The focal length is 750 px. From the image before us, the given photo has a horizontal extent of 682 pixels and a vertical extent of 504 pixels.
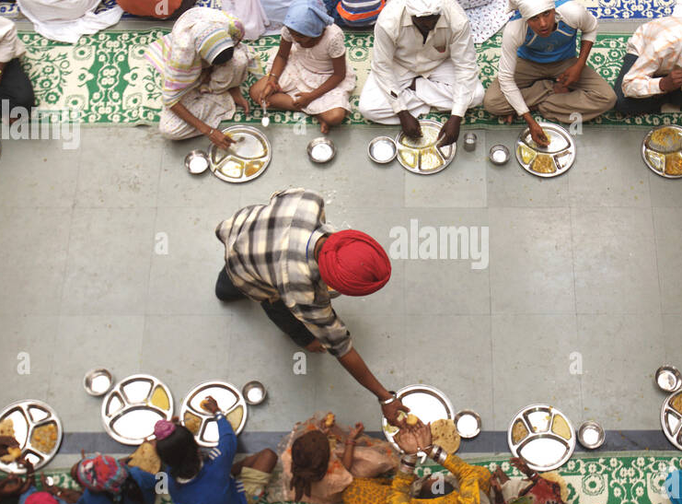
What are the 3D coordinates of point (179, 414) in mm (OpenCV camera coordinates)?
(-960, 978, 4610)

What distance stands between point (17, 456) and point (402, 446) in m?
2.23

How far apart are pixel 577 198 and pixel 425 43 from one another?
143 centimetres

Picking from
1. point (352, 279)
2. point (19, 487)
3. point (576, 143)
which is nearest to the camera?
point (352, 279)

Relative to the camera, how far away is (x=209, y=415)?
4542 millimetres

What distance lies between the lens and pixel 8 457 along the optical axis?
457cm

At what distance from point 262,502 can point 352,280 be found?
165 cm

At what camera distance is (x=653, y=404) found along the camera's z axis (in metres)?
4.34

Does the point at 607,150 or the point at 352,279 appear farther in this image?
the point at 607,150

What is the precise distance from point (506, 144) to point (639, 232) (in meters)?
1.08

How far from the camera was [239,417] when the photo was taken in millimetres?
4545

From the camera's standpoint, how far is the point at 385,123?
17.0ft

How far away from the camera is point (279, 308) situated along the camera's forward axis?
4330 millimetres

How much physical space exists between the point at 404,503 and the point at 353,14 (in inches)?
136

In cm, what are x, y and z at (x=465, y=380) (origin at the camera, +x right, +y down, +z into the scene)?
(77, 80, 452)

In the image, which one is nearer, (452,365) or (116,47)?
(452,365)

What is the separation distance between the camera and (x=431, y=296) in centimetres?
474

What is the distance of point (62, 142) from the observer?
5458mm

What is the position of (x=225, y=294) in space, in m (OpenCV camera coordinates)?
(-0.70, 0.27, 4.73)

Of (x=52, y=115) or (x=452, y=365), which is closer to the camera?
(x=452, y=365)

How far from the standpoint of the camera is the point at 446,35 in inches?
187

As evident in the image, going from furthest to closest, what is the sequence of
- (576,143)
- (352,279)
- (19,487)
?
(576,143) > (19,487) > (352,279)

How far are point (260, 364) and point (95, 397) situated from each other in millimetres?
1008
